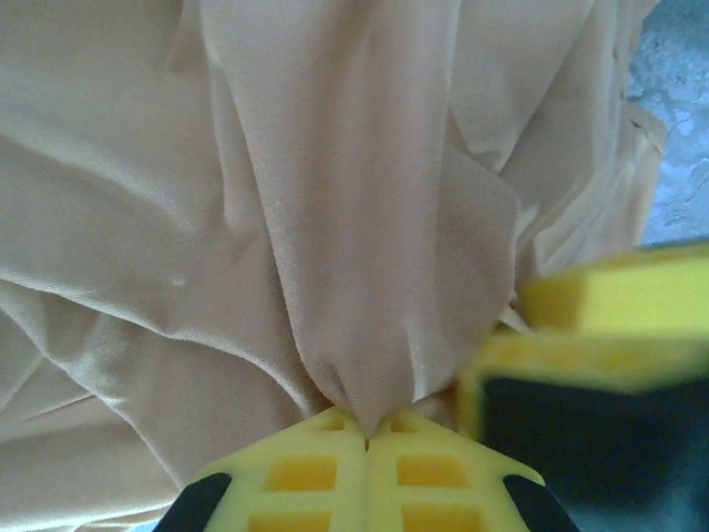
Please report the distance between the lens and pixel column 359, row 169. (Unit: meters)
Around 0.104 m.
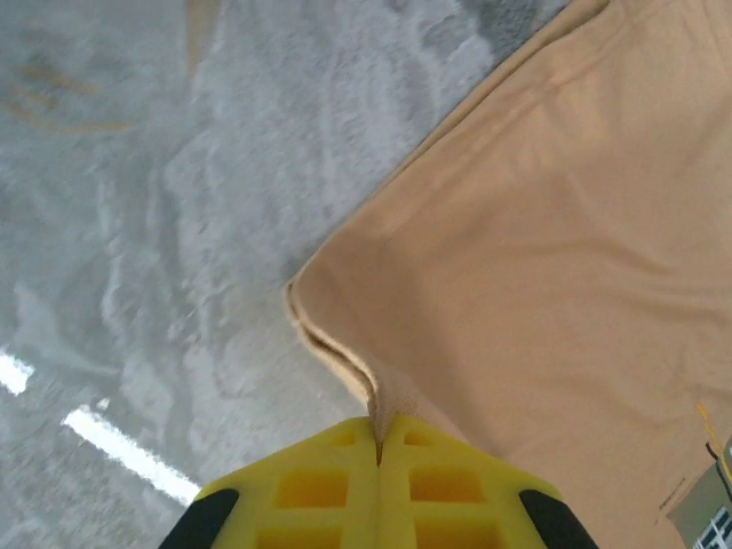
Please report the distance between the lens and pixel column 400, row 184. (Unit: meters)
Around 0.168 m.
